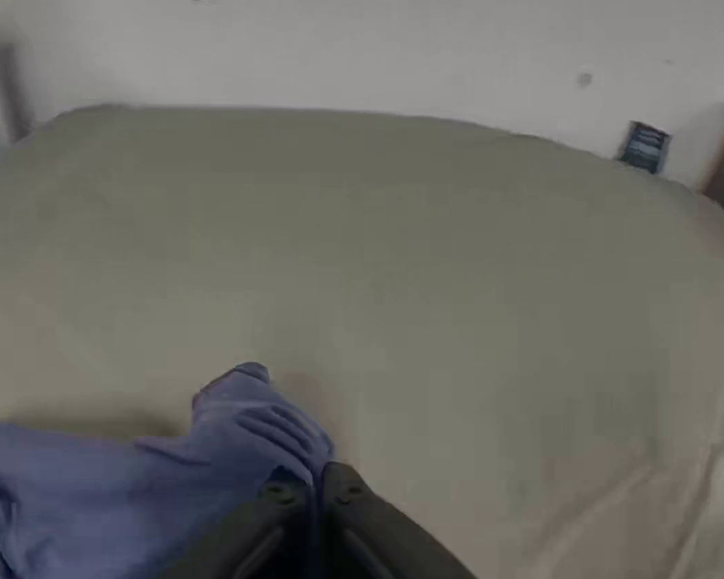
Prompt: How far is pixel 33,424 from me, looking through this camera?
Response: 24.6 centimeters

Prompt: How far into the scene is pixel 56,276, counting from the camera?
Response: 36.8 centimeters

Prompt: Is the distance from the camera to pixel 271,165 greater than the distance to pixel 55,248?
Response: yes

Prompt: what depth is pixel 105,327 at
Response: 33.1 centimeters

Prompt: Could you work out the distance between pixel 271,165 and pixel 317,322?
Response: 34.0 centimeters

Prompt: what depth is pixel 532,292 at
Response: 45.6 centimeters

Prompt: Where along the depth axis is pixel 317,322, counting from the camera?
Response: 37.5 centimeters

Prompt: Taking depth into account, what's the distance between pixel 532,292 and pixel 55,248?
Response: 61.4 centimeters

